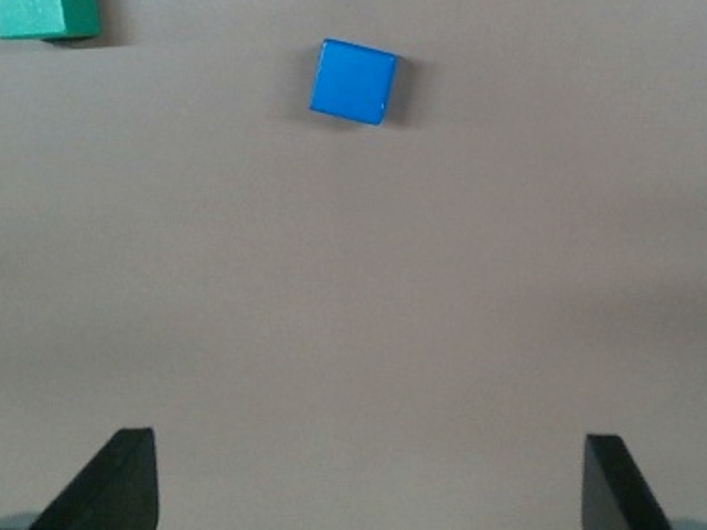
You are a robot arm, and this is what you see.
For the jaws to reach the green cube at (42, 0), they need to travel 9.6 in to the left, 5.8 in up and 13.6 in forward.
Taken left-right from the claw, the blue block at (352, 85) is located 1.3 in to the left.
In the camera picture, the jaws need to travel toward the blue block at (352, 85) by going up.
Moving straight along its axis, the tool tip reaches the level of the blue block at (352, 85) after 12.4 in.
